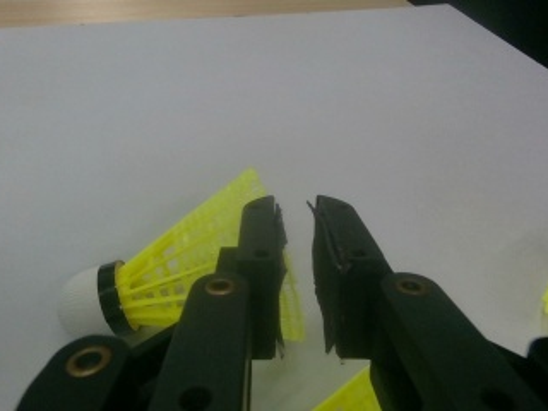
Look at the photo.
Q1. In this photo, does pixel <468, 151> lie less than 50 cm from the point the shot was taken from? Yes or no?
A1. Yes.

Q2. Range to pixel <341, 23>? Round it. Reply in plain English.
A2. Measured from the camera, pixel <341, 23> is 35 cm away.

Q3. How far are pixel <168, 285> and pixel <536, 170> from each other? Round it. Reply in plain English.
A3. The estimated distance from pixel <536, 170> to pixel <168, 285> is 26 cm.

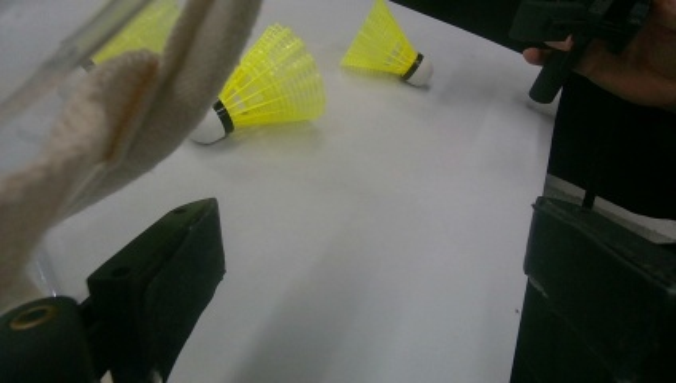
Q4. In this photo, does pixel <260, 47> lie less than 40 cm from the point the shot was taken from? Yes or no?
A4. Yes.

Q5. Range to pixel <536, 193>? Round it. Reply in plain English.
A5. Measured from the camera, pixel <536, 193> is 25 cm away.

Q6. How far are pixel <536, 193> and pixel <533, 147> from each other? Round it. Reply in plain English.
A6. The estimated distance from pixel <533, 147> to pixel <536, 193> is 6 cm.

